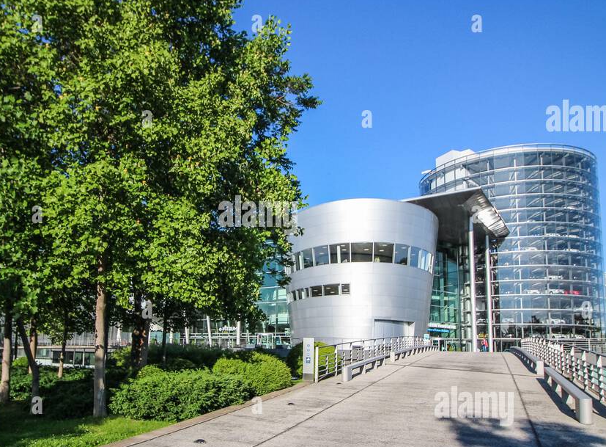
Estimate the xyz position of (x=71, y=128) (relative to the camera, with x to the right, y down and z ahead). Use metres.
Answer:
(-6.07, -2.49, 13.54)

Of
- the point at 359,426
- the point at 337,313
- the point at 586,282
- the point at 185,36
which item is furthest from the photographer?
the point at 586,282

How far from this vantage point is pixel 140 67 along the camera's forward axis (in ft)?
43.2

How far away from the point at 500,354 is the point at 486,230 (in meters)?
23.2

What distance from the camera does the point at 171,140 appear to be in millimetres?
15331

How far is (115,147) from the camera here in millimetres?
14905

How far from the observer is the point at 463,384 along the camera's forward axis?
20365mm

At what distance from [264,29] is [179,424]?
1572 centimetres

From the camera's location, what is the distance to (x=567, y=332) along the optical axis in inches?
2946

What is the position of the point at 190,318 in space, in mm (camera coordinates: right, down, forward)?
(-4798, 4014, 21980)

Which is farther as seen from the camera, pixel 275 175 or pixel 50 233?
pixel 275 175

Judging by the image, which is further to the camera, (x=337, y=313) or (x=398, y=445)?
(x=337, y=313)

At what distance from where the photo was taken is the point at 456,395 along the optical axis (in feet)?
55.2

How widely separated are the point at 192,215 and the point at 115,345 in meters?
40.3

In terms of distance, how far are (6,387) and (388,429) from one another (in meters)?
14.5

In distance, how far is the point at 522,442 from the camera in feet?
33.1

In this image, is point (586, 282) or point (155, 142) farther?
point (586, 282)

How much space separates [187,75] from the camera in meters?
18.9

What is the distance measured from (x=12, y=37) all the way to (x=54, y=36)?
145 cm

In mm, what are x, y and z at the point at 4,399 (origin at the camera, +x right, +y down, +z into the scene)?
(-10826, 6367, 18073)

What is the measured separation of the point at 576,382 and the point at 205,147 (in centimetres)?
1465

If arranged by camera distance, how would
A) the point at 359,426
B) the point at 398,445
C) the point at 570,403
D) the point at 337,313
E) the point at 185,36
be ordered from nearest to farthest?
the point at 398,445
the point at 359,426
the point at 570,403
the point at 185,36
the point at 337,313

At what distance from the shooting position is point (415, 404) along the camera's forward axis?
15077mm
